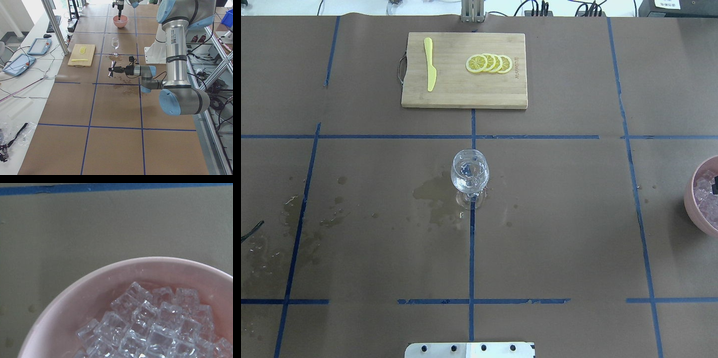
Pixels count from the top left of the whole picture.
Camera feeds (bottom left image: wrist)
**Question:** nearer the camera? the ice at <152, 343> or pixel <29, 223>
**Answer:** The ice at <152, 343> is the nearer one.

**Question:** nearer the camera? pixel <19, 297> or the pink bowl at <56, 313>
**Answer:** The pink bowl at <56, 313> is the nearer one.

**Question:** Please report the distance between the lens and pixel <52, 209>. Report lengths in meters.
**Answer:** Maybe 0.268 m.

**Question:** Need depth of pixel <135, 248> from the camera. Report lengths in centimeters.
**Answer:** It's 26.2 cm away.

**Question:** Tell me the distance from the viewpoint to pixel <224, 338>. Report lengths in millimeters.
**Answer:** About 217 mm.

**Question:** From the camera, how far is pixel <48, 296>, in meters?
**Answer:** Close to 0.265 m.

